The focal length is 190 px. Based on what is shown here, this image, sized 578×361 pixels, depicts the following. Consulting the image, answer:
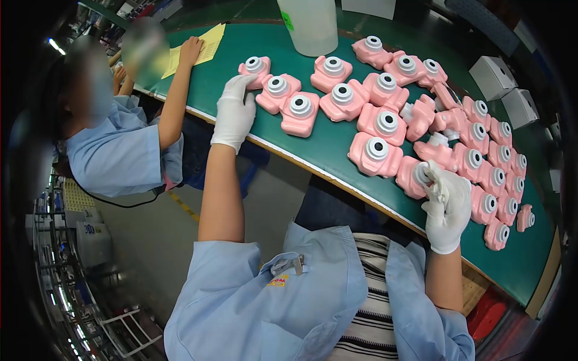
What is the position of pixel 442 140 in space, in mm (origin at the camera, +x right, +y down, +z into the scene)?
(229, -74, 207)

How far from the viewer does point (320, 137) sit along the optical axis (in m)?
0.30

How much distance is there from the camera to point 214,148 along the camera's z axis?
0.30 metres

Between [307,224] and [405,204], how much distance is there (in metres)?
0.27

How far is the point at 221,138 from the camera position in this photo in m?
0.29

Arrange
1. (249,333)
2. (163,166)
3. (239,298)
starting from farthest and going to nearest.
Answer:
1. (163,166)
2. (239,298)
3. (249,333)

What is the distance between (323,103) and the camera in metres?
0.28

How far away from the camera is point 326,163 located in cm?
30.0

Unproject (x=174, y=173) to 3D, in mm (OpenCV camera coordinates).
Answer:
(-423, -57, 562)

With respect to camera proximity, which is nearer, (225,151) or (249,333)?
(249,333)

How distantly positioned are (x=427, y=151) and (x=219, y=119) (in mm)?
347

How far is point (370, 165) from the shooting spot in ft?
0.82

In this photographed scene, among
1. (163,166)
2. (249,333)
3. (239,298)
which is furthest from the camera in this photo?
(163,166)

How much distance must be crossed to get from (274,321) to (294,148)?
26.2 centimetres

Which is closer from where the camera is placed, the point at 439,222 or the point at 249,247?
the point at 439,222

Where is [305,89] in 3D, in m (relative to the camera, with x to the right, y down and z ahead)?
(0.024, -0.186, 0.307)

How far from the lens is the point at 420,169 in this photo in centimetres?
21.8

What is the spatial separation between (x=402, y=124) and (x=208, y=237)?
1.271 ft

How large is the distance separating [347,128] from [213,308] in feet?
1.05

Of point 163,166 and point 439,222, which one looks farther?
point 163,166

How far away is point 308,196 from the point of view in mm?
511

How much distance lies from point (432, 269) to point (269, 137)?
0.39 meters

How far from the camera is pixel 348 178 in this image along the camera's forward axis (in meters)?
0.29
